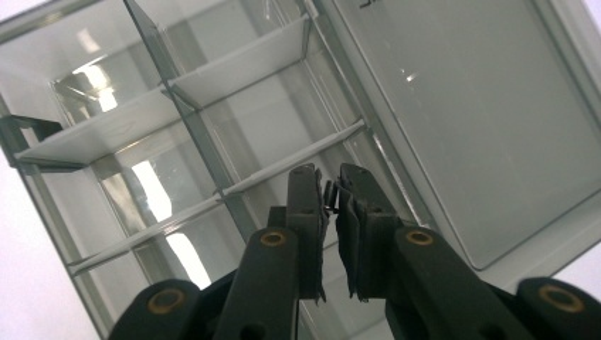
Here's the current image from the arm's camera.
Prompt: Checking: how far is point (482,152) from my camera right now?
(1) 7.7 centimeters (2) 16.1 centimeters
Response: 2

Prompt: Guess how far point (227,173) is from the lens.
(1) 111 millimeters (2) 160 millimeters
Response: 2

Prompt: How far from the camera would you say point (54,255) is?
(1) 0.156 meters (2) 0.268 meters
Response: 1

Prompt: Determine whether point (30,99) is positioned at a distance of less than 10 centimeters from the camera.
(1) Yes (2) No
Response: 2

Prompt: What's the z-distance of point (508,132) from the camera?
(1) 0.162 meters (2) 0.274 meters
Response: 1

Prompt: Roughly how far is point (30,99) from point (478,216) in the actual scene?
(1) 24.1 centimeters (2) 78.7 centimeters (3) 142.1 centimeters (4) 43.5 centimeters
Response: 1

